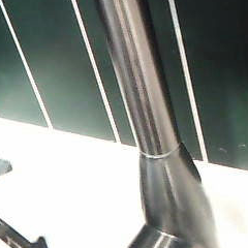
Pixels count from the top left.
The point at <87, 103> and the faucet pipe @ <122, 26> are 18.7cm apart.
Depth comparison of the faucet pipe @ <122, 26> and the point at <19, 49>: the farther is the point at <19, 49>.
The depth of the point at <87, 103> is 39.8cm.
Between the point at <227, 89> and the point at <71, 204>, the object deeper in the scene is the point at <71, 204>.
